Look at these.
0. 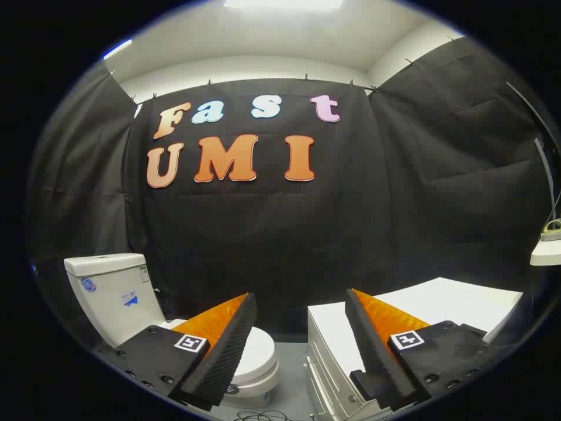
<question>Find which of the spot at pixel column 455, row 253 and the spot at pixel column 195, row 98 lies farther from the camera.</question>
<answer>Out of the spot at pixel column 455, row 253 and the spot at pixel column 195, row 98, the one further from the camera is the spot at pixel column 195, row 98.</answer>
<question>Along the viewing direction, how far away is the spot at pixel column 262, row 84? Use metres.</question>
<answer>The image puts the spot at pixel column 262, row 84 at a depth of 1.26 m.</answer>
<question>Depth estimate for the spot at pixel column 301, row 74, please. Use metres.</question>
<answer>The range from the camera to the spot at pixel column 301, row 74 is 1.26 m.</answer>
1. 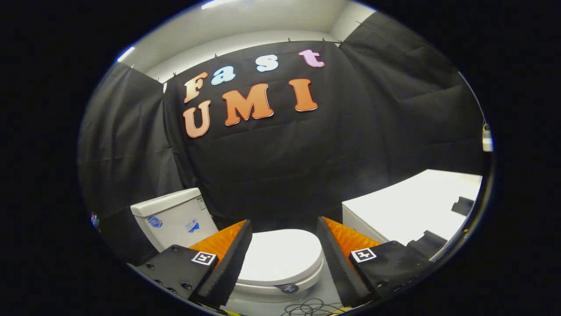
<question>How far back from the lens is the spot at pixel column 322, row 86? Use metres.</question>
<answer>The camera's distance to the spot at pixel column 322, row 86 comes out to 1.08 m.</answer>
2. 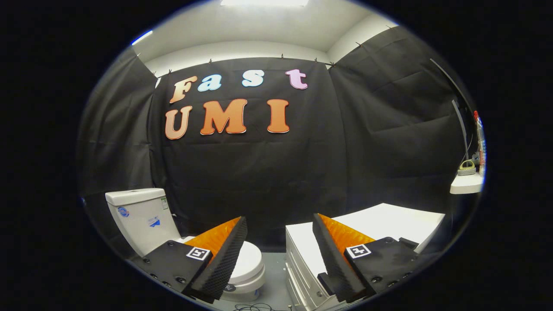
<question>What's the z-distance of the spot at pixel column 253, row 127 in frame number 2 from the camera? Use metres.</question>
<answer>The camera sees the spot at pixel column 253, row 127 in frame number 2 at a depth of 1.20 m.</answer>
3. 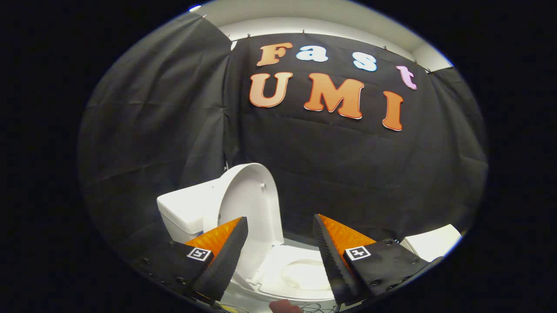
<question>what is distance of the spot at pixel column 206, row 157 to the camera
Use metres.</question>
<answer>The spot at pixel column 206, row 157 lies at roughly 1.19 m from the camera.</answer>
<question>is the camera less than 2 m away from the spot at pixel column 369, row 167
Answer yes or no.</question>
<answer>yes</answer>
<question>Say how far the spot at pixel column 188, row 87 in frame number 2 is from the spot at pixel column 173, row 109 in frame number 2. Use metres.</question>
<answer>The segment joining the spot at pixel column 188, row 87 in frame number 2 and the spot at pixel column 173, row 109 in frame number 2 has a length of 0.34 m.</answer>
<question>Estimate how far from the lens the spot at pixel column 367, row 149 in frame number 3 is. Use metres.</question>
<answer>Looking through the camera, the spot at pixel column 367, row 149 in frame number 3 is about 0.93 m away.</answer>
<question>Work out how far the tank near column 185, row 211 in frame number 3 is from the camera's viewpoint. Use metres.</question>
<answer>The camera's distance to the tank near column 185, row 211 in frame number 3 comes out to 0.20 m.</answer>
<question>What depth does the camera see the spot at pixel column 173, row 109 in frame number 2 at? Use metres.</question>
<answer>The distance from the camera to the spot at pixel column 173, row 109 in frame number 2 is 1.14 m.</answer>
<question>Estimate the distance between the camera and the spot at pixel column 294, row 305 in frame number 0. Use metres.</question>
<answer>In camera coordinates, the spot at pixel column 294, row 305 in frame number 0 has a depth of 1.18 m.</answer>
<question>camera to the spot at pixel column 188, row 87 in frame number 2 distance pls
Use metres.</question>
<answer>The spot at pixel column 188, row 87 in frame number 2 has a depth from the camera of 1.14 m.</answer>
